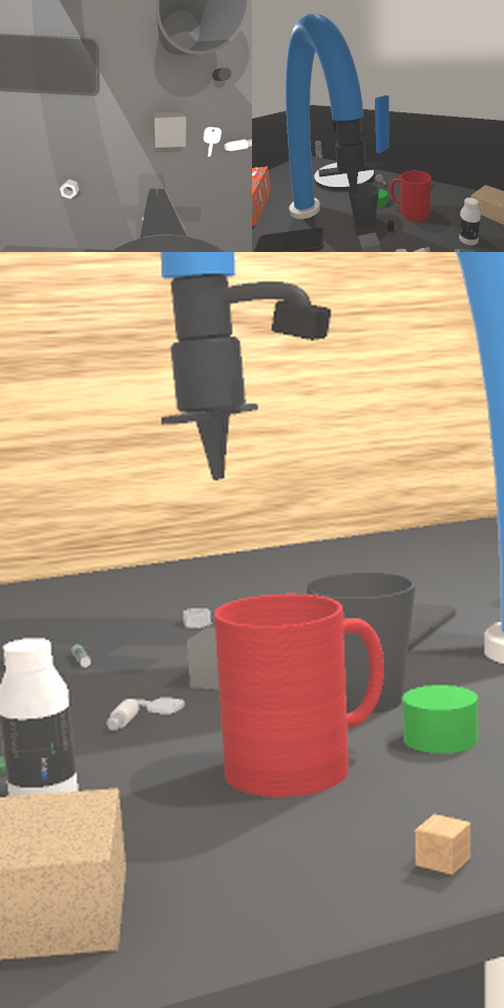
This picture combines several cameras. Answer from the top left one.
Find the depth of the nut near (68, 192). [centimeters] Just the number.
31.9
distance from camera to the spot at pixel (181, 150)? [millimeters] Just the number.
292
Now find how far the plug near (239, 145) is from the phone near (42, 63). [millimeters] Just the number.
315
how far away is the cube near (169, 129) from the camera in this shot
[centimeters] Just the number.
24.3
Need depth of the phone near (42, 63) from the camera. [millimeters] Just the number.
269
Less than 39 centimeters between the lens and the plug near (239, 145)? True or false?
true
